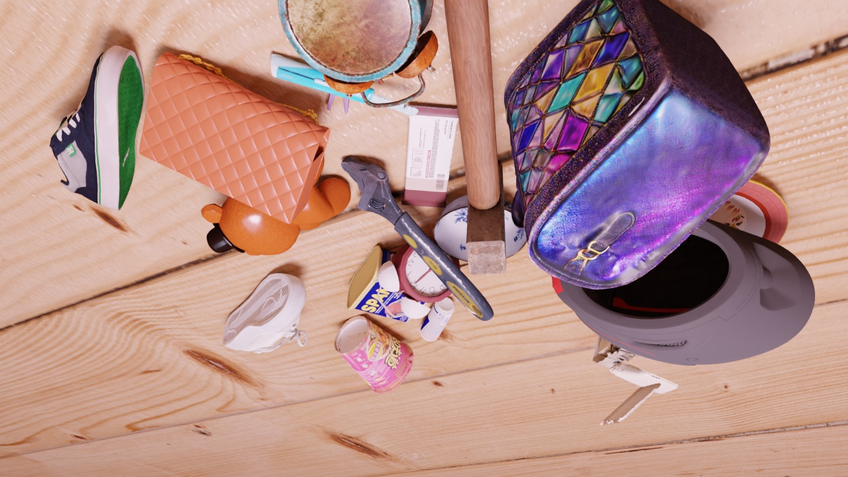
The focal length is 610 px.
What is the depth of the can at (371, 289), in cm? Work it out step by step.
Edges: (378, 244), (379, 316)
Physical span across the line of sight: about 10.1 cm
Apparent span = sqrt((379 - 378)^2 + (316 - 244)^2) = 72 px
Distance = focal length * physical span / apparent span = 610 * 10.1 / 72 = 85.6 cm
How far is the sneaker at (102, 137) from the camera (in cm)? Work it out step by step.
Edges: (117, 45), (97, 204)
Physical span across the line of sight: about 16.6 cm
Apparent span = sqrt((117 - 97)^2 + (204 - 45)^2) = 160 px
Distance = focal length * physical span / apparent span = 610 * 16.6 / 160 = 63.3 cm
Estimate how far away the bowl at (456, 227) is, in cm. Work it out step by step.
Edges: (433, 229), (524, 229)
Physical span across the line of sight: about 11.1 cm
Apparent span = 524 - 433 = 91 px
Distance = focal length * physical span / apparent span = 610 * 11.1 / 91 = 74.4 cm
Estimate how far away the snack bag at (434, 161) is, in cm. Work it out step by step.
Edges: (432, 105), (429, 206)
Physical span across the line of sight: about 11.4 cm
Apparent span = sqrt((432 - 429)^2 + (206 - 105)^2) = 101 px
Distance = focal length * physical span / apparent span = 610 * 11.4 / 101 = 68.9 cm
